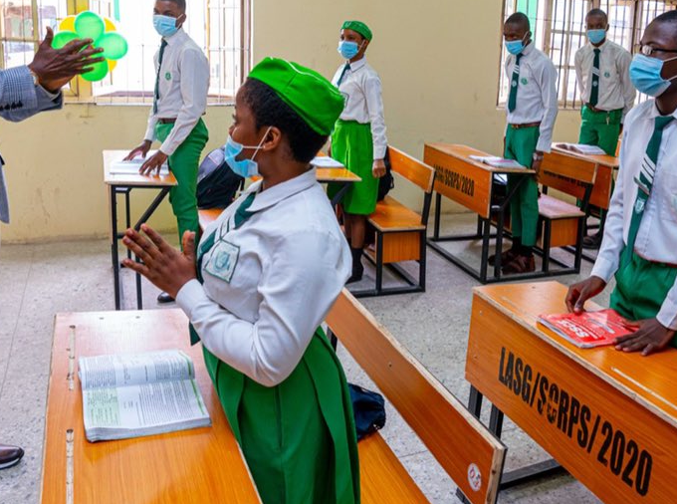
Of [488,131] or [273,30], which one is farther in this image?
[488,131]

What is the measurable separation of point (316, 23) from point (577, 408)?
14.6ft

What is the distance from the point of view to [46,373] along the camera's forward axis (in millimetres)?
3088

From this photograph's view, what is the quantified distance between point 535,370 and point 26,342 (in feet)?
8.33

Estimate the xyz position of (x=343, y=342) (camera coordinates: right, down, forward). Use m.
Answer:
(0.02, 0.26, 1.99)

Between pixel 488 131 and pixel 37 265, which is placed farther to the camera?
pixel 488 131

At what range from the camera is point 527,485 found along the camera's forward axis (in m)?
2.47

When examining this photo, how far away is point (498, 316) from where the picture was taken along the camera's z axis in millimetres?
2204

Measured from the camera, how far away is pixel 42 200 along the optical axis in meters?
5.13

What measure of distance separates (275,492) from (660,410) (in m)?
0.90

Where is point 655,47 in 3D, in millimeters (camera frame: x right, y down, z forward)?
(889, -574, 1957)

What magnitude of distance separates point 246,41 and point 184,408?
4589mm

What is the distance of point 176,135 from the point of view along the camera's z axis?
3787 mm

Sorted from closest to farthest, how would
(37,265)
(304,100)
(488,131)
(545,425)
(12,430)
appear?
(304,100), (545,425), (12,430), (37,265), (488,131)

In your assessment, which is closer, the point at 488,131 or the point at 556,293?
the point at 556,293

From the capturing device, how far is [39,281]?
4.30 meters

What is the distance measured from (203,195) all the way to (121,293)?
78 cm

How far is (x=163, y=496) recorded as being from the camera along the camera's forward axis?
1.14 meters

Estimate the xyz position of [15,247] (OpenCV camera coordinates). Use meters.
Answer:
(-2.38, -0.03, 5.02)

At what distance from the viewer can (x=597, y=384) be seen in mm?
1787

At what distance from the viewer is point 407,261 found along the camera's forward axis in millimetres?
5023

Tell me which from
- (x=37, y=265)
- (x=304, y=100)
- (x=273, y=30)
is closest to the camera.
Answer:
(x=304, y=100)

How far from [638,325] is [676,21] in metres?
0.86
